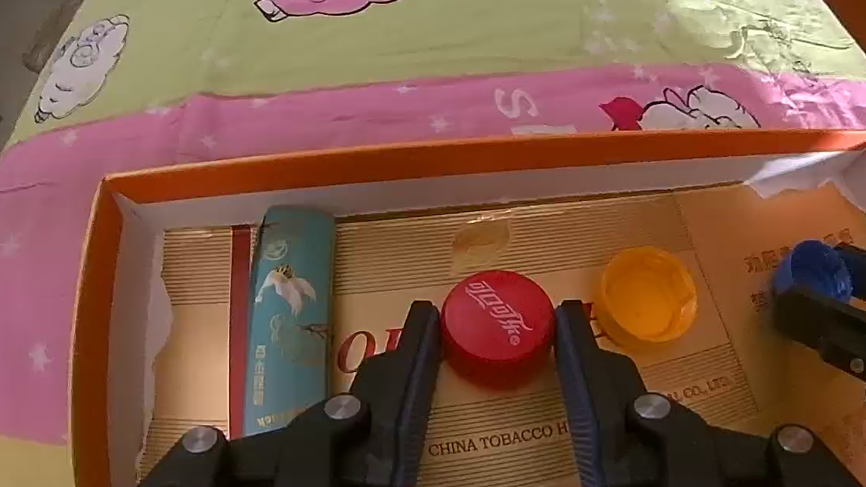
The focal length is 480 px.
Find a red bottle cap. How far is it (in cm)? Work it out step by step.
Location: (499, 327)
Edges: (497, 270), (497, 390)
Span in pixels = 390 − 270 = 120 px
Physical span ≈ 3.2 cm
Depth = focal length × physical span / span in pixels = 480 × 3.2 / 120 = 12.8 cm
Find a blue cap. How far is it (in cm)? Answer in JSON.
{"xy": [814, 269], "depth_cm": 14.3}
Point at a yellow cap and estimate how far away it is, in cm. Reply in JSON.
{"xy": [650, 295], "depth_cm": 13.5}
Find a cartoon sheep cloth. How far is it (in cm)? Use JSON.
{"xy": [427, 13], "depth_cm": 20.6}
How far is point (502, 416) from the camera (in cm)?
11.8
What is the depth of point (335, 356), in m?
0.121
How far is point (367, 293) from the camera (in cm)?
13.2
